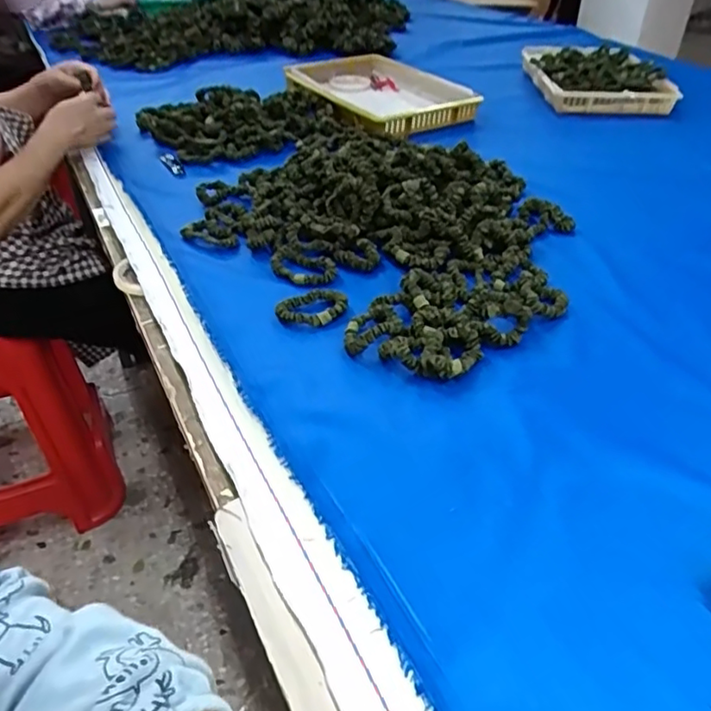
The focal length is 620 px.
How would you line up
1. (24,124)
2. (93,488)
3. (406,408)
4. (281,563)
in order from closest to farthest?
(281,563) → (406,408) → (24,124) → (93,488)

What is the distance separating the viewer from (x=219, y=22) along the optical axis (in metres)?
2.156

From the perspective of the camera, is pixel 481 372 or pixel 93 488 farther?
pixel 93 488

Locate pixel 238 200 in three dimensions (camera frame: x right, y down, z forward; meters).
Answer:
(-0.180, -0.238, 0.950)

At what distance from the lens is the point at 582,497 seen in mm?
494

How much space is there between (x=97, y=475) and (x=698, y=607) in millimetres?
1323

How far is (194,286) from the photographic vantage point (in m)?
0.757

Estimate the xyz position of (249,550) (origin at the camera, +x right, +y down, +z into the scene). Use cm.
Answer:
(-7.6, 14.1, 44.6)

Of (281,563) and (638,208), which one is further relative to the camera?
(638,208)

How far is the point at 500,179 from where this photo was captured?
39.78 inches

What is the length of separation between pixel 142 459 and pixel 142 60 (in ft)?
3.953

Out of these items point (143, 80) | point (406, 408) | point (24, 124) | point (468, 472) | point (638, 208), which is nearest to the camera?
point (468, 472)

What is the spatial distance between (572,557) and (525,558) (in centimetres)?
3.5

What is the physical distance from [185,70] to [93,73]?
72.7cm

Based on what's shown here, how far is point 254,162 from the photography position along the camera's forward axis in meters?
1.134

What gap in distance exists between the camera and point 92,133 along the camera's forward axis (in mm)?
1127

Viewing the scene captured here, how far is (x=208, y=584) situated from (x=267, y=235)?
82.1 cm

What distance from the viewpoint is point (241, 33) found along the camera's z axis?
2069 millimetres

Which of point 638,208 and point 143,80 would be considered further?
point 143,80

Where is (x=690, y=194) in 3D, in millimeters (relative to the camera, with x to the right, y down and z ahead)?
(548, -263, 1010)

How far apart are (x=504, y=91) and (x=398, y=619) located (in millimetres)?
1428

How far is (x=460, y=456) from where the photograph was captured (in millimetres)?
515

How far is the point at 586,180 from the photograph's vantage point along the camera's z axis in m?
1.075
